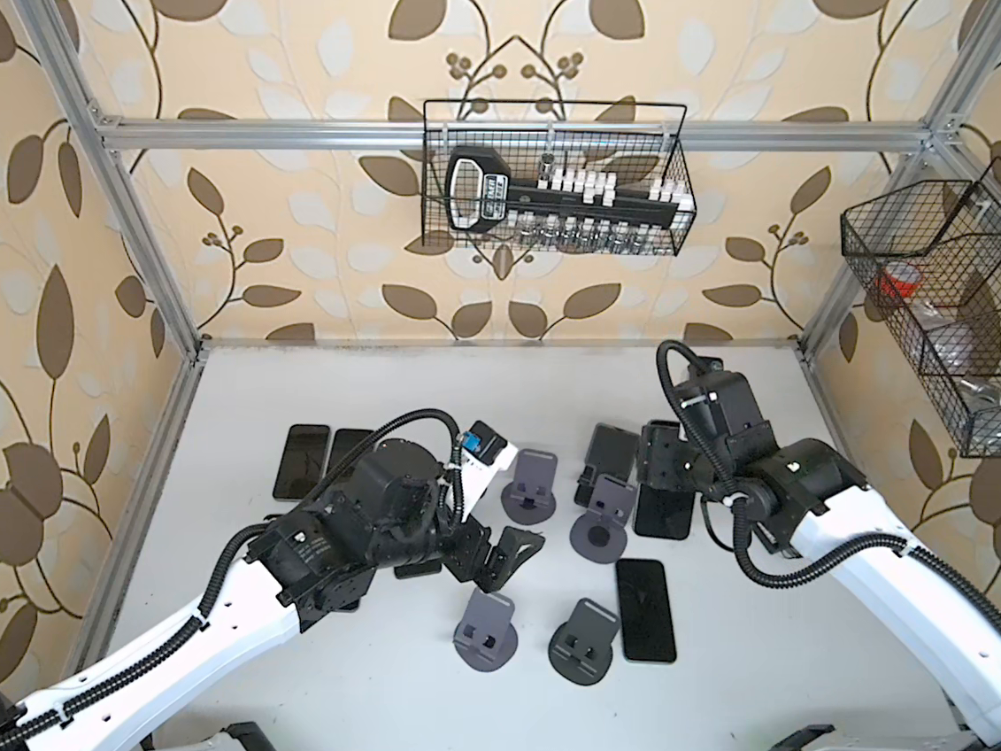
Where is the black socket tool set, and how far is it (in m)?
(482, 194), 0.862 m
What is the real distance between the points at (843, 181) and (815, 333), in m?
0.305
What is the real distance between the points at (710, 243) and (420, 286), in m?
0.501
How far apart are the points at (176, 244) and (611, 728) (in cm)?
100.3
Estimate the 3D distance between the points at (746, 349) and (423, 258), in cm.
62.5
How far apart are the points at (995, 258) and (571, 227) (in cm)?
51.6
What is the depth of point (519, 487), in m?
0.961
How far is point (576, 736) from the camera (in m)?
0.840
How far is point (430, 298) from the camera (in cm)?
119.7
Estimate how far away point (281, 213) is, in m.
1.058
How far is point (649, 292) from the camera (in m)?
1.180
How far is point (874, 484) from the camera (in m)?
1.089
